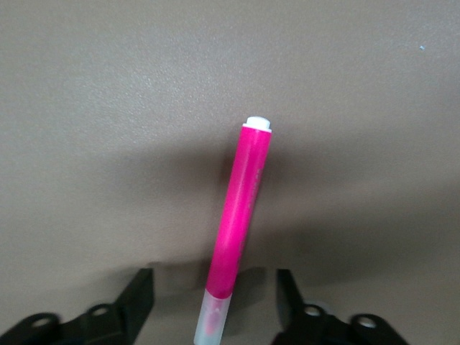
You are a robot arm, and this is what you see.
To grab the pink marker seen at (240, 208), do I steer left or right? Right
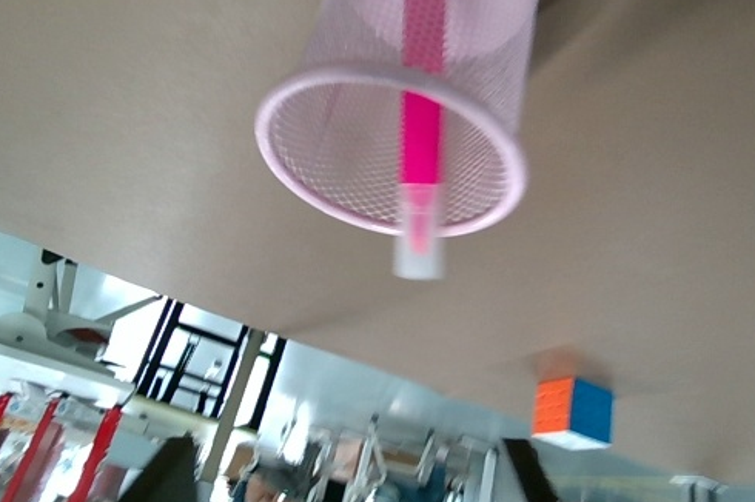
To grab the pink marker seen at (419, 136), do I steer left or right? Right
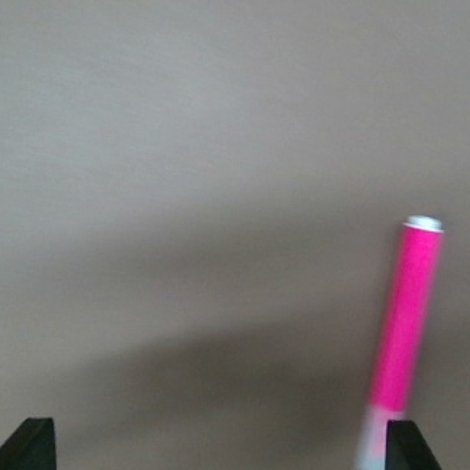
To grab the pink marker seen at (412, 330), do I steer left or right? Right
